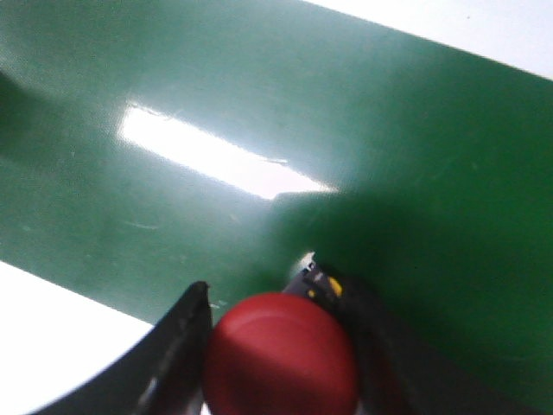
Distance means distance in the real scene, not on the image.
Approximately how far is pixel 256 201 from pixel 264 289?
36 millimetres

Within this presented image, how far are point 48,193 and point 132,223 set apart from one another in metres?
0.041

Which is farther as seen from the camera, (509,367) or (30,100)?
(30,100)

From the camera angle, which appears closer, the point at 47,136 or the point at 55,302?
the point at 47,136

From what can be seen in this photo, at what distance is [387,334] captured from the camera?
0.084 metres

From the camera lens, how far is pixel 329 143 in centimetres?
17.4

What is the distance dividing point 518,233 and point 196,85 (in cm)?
14.2

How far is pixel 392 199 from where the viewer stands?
0.170 m

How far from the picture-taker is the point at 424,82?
17.0 centimetres

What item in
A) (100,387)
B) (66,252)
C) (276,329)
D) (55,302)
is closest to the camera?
(100,387)

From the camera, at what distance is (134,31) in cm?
18.7

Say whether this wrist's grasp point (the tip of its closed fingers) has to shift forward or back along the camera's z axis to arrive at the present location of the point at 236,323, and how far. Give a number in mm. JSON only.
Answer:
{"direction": "back", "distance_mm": 22}

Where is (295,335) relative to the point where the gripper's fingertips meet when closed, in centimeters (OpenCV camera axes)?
(0.2, -0.2, -2.4)

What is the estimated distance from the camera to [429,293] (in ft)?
0.552

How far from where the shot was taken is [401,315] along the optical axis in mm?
169

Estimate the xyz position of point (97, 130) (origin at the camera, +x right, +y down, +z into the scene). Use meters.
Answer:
(-0.077, -0.029, 0.187)

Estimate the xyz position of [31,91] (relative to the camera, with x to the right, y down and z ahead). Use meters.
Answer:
(-0.108, -0.047, 0.191)

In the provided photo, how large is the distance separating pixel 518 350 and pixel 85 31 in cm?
22.2

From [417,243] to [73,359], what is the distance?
214 mm

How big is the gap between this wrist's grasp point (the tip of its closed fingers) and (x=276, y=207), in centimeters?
6.6

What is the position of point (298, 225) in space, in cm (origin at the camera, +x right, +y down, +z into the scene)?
(1.0, 1.1, 17.5)

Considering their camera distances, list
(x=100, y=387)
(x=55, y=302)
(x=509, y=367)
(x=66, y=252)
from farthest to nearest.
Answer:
(x=55, y=302)
(x=66, y=252)
(x=509, y=367)
(x=100, y=387)

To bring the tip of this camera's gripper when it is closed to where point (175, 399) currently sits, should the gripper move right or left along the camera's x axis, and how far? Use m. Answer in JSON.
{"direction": "left", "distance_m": 0.020}

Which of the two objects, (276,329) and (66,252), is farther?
(66,252)

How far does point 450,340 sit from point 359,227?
0.181 ft

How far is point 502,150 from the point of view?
6.54 inches

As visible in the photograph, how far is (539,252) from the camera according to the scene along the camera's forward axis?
164mm
